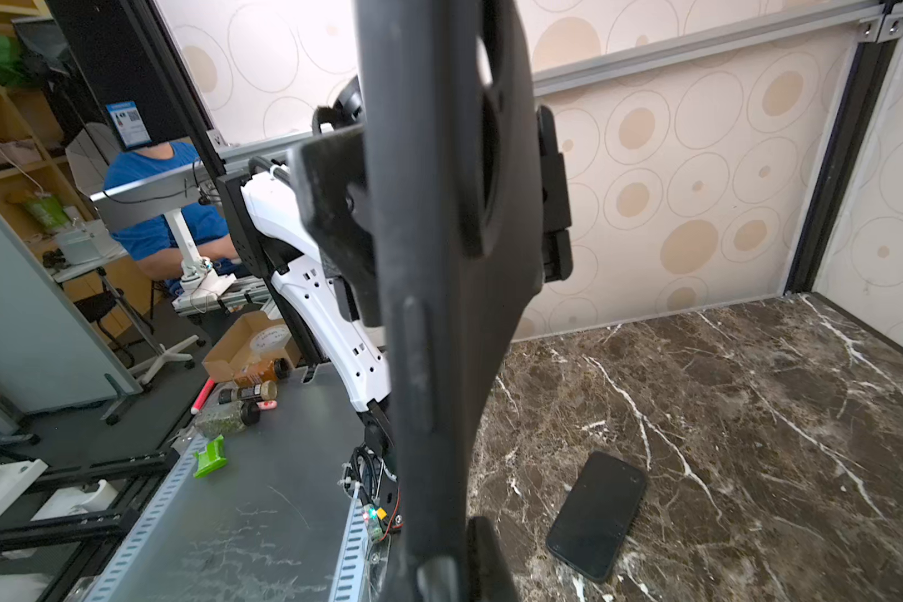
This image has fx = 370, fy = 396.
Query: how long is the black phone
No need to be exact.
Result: 6 in
